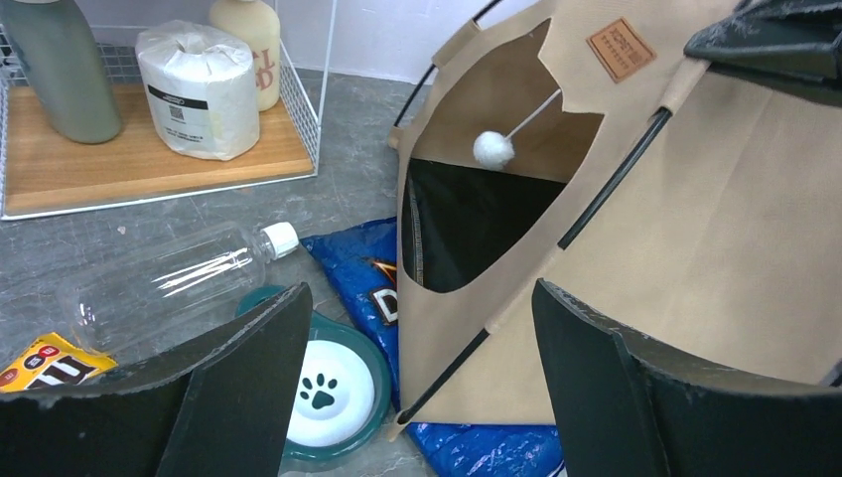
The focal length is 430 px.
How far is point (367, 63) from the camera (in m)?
0.698
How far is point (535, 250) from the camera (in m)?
0.286
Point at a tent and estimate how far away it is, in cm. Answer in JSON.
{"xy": [661, 199], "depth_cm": 30.1}
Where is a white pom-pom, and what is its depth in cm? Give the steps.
Position in the image: (492, 144)
Edge pixels: (479, 137), (507, 163)
Size in pixels = sqrt((507 - 479)^2 + (163 - 137)^2) = 38 px
True size: about 4.3 cm
Distance = focal length * true size / size in pixels = 430 * 4.3 / 38 = 48.7 cm
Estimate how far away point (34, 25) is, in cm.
36.4
